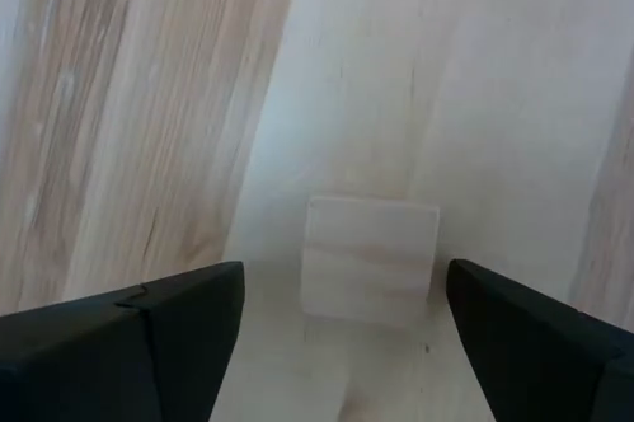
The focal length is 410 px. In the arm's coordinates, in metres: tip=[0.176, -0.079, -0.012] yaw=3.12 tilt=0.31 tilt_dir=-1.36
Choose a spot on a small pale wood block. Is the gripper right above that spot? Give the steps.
Small pale wood block: pixel (370, 240)
Where the gripper would land: (345, 280)
Error right in the image: about 0.007 m
Error up in the image: about 0.010 m
Image right, in the arm's axes = (cos(yaw), sin(yaw)) = (cos(3.12), sin(3.12)) = (-1.000, 0.022)
Image up, in the arm's axes = (-sin(yaw), cos(yaw)) = (-0.022, -1.000)
Move = error right * image right + error up * image up = 0.007 * (-1.000, 0.022) + 0.010 * (-0.022, -1.000) = (-0.007, -0.010) m
New position = tip + move = (0.176, -0.079) + (-0.007, -0.010) = (0.169, -0.089) m
Length of the move = sqrt((-0.007)^2 + (-0.010)^2) = 0.012 m
Lined up (within 0.02 m)? 0.012 < 0.02, so yes
